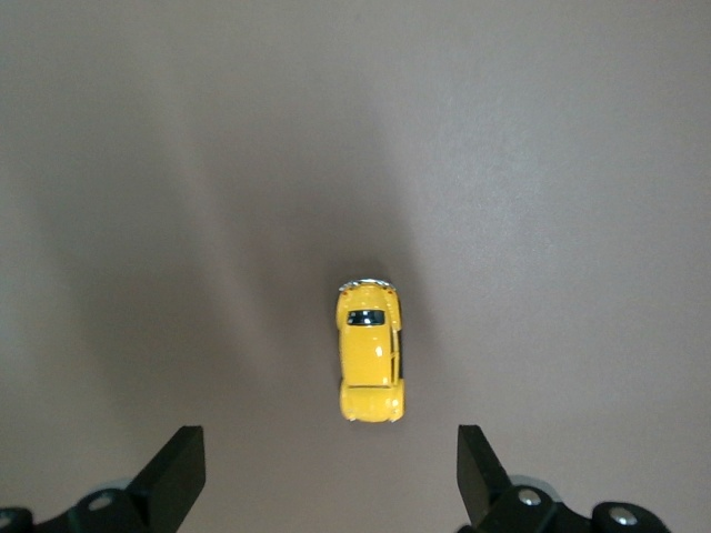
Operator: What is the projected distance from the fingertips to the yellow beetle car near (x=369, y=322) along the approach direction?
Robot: ~131 mm.
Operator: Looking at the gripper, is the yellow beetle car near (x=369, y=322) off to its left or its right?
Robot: Right.
